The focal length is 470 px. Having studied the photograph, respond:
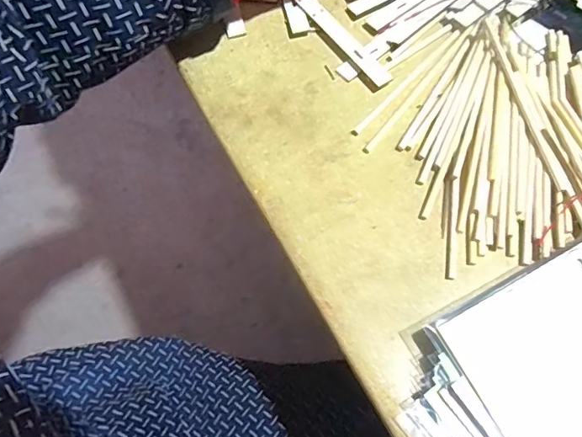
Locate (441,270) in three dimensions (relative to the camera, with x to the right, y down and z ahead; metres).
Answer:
(0.101, 0.035, 0.310)

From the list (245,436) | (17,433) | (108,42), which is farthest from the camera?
(245,436)

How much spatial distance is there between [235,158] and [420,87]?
15.4 cm

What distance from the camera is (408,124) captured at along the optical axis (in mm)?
353

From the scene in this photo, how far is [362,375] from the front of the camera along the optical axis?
11.40 inches

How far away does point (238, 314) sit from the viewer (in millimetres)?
1045

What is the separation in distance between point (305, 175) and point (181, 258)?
80.9 cm

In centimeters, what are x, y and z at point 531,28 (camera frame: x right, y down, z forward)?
(19.5, -15.4, 36.6)

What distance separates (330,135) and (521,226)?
152 millimetres

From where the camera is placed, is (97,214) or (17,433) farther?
(97,214)

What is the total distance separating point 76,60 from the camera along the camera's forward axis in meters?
0.321

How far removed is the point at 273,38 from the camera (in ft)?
1.299

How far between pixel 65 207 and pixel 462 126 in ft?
3.447

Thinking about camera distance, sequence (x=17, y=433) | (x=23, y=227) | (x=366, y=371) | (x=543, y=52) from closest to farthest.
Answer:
(x=17, y=433) → (x=366, y=371) → (x=543, y=52) → (x=23, y=227)

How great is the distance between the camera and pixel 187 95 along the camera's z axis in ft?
4.051

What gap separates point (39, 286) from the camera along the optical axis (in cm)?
107.7

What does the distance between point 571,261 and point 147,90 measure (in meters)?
1.161

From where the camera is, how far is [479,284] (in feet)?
0.990

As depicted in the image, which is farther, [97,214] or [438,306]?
[97,214]

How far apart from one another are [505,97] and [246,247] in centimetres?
80.5

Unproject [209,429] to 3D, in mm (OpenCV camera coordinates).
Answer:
(-72, 189, 434)

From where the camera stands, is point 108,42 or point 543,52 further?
point 543,52

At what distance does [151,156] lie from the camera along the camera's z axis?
3.908ft
